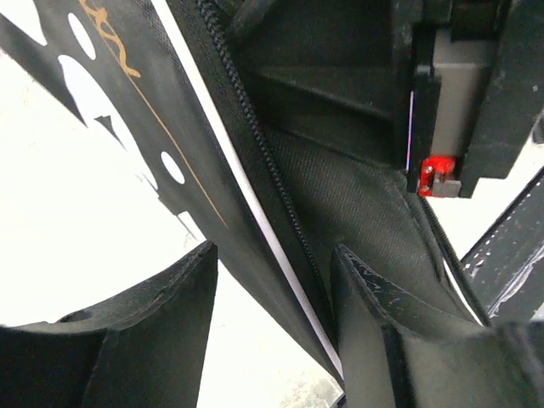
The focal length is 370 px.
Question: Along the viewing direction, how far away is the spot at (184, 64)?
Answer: Approximately 9.1 centimeters.

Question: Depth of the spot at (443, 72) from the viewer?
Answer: Approximately 6.2 centimeters.

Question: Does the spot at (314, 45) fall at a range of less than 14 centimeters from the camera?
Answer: Yes.

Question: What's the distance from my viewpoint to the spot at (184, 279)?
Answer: Approximately 10.2 centimeters.

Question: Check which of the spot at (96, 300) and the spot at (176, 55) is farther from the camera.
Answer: The spot at (96, 300).

